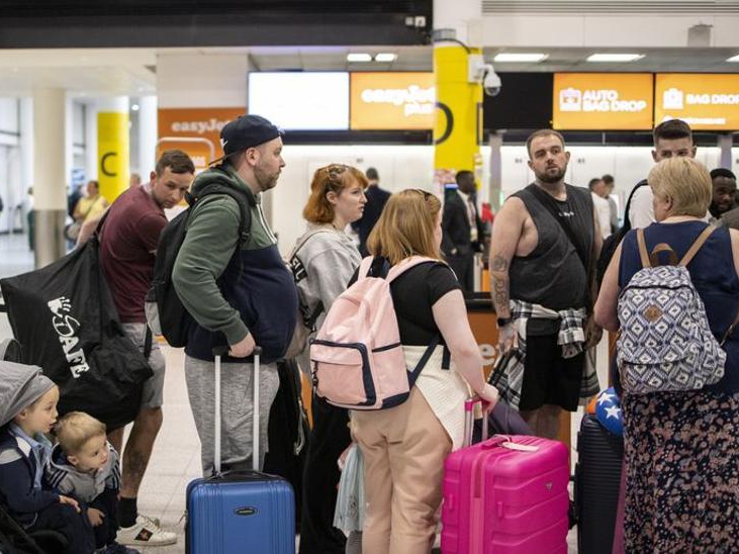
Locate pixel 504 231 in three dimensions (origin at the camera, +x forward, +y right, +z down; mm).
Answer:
(4492, 522, -178)

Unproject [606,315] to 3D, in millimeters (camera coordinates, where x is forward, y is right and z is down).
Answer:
(3771, 760, 126)

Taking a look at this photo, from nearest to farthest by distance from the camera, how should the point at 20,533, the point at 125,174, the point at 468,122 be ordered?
the point at 20,533 < the point at 468,122 < the point at 125,174

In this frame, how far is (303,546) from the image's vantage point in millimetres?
4172

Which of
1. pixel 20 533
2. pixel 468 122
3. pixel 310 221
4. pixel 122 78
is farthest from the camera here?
pixel 122 78

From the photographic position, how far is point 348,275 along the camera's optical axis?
13.8ft

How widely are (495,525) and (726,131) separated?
11.1 m

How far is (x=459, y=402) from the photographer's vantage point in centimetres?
347

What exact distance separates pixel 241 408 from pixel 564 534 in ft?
3.57

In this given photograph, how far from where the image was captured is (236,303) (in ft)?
11.8

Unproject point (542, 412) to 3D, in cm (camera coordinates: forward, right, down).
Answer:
(465, 69, 54)

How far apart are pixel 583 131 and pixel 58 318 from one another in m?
10.4

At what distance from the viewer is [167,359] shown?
982 centimetres

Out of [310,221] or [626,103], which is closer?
[310,221]

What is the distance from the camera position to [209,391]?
3.67 m

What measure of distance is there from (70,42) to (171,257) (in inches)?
352

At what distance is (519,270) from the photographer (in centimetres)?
451

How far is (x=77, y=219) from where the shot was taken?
51.9ft

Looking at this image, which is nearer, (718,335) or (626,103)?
(718,335)

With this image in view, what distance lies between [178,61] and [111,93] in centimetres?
685

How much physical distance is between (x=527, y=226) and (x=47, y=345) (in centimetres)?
188

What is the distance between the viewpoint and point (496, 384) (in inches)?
181

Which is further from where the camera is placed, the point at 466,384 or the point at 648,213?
the point at 648,213
